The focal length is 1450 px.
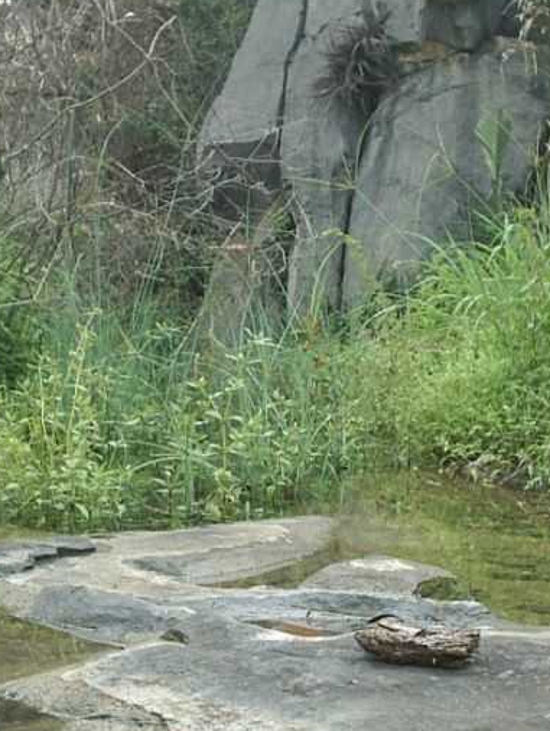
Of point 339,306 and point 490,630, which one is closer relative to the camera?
point 490,630

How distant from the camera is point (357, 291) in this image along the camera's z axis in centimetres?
881

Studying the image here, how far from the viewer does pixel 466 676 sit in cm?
234

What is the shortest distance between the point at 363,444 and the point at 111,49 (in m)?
2.74

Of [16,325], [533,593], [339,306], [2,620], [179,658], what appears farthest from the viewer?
[339,306]

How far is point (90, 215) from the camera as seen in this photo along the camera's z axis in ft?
20.7

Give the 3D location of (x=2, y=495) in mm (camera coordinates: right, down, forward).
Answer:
(-824, 392, 4390)

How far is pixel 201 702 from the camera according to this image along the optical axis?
7.41 feet

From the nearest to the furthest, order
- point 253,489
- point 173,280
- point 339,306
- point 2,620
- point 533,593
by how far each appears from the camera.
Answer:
point 2,620 < point 533,593 < point 253,489 < point 173,280 < point 339,306

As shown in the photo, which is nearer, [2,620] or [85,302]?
[2,620]

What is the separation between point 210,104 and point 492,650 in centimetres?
912

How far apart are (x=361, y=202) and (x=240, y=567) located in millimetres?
6197

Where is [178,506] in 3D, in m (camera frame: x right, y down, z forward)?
(-0.31, 0.46, 4.69)

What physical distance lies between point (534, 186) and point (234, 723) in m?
6.96

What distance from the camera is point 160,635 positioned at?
280 centimetres

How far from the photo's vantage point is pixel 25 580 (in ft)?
10.8

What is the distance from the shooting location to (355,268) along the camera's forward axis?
9.06m

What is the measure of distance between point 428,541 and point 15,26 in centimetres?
314

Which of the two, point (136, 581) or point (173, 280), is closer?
point (136, 581)

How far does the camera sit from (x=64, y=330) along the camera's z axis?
225 inches

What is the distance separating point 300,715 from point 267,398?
3.13 m

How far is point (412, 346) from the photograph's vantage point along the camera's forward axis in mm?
6355

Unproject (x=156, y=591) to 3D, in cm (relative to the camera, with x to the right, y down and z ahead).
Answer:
(-26, 49, 318)
